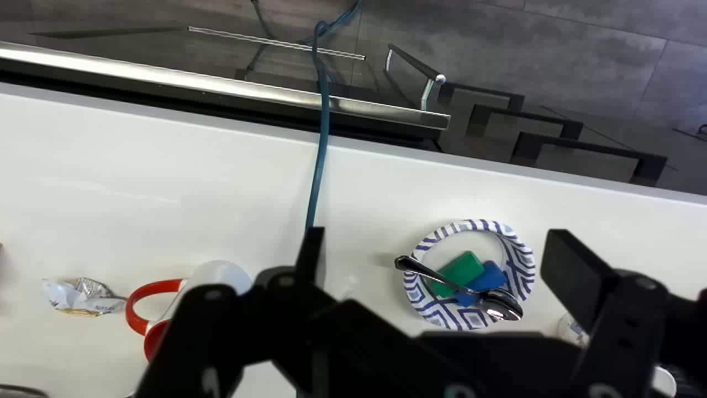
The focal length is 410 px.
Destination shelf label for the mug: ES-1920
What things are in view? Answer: A patterned plate with a spoon and green and blue blocks, a mug with a red handle, a crumpled wrapper, a blue cable and an oven door are in view.
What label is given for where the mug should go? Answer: The mug should go to the shelf labelled ES-1920.
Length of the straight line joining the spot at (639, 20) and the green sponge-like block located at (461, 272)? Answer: Approx. 1161 millimetres.
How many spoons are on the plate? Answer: Just one spoon.
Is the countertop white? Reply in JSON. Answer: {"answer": "yes"}
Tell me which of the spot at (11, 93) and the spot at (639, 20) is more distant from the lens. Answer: The spot at (639, 20).
